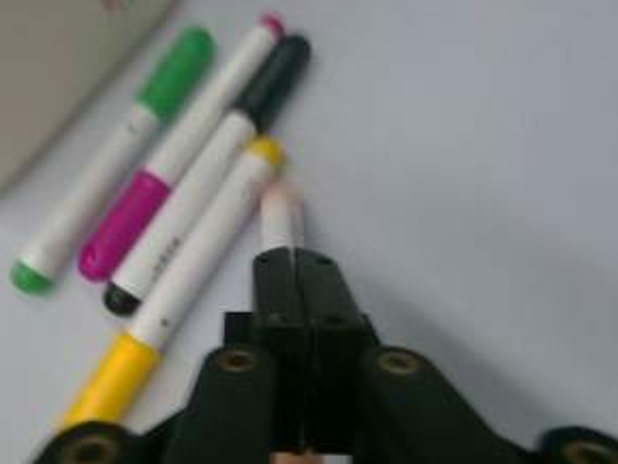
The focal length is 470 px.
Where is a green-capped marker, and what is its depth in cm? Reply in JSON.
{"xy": [184, 63], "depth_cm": 20.2}
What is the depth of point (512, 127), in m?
0.175
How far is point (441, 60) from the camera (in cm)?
19.1
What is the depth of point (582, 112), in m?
0.171
